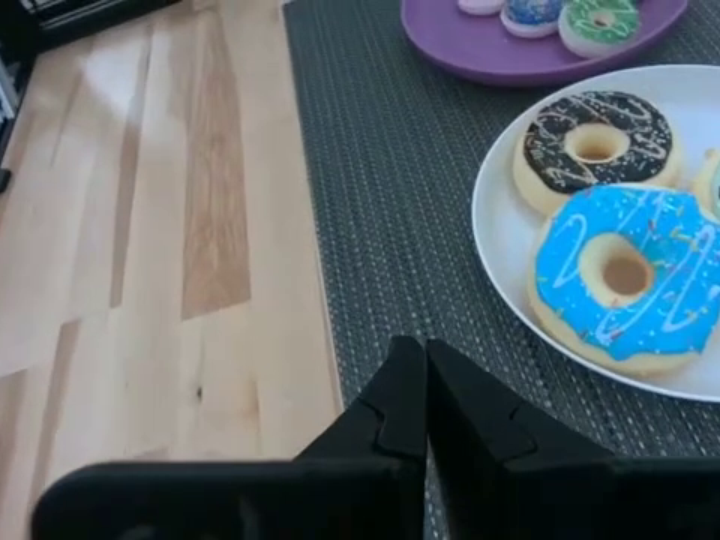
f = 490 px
Prompt: What's the distance to the brown donut at (596, 147) from the camera position?
Response: 248 millimeters

Prompt: What's the distance to the blue donut at (629, 270) from the camera position?
Response: 203 millimeters

Prompt: What's the distance to the surface at (30, 332) from the camera position?
Response: 325 millimeters

Prompt: What's the distance to the surface at (299, 30) from the camera position?
Response: 434 millimeters

Prompt: What's the distance to the surface at (521, 444) from the camera position?
Response: 60 millimeters

Prompt: What's the distance to the surface at (489, 348) from the camera position?
Response: 237 millimeters

Prompt: Say which is nearer to the lens: the surface at (152, 249) or the surface at (644, 296).
Response: the surface at (644, 296)

